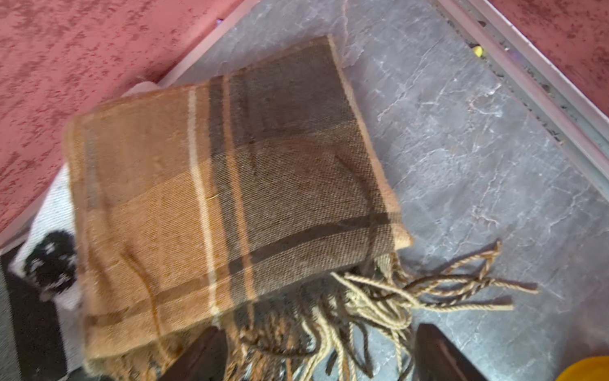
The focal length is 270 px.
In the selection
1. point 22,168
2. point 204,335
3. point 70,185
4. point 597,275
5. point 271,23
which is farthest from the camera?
point 22,168

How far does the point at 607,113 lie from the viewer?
0.793ft

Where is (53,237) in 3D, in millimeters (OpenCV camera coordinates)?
(-257, 45, 294)

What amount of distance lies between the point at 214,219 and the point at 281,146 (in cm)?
7.8

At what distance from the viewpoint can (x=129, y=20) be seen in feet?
1.01

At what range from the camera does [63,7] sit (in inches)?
10.74

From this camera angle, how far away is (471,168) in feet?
0.77

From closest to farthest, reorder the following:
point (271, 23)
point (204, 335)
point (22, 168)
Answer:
point (204, 335) < point (271, 23) < point (22, 168)

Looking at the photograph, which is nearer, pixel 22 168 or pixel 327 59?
pixel 327 59

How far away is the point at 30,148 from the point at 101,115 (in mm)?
190

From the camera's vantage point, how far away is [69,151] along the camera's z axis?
0.27m

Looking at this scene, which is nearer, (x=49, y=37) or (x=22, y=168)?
(x=49, y=37)

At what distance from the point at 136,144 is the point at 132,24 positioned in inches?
5.90

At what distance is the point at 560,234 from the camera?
208 mm

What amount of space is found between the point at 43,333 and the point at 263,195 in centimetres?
35.1

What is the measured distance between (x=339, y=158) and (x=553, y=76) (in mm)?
237

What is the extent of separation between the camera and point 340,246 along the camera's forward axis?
0.20m

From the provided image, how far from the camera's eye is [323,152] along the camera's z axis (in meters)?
0.23

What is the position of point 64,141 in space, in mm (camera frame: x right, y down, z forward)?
(-228, -44, 273)

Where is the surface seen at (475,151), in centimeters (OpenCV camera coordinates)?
(15.1, -3.2, 23.4)

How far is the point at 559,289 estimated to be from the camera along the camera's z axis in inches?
8.06

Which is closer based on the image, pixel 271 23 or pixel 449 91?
pixel 449 91

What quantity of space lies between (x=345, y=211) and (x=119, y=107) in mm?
238
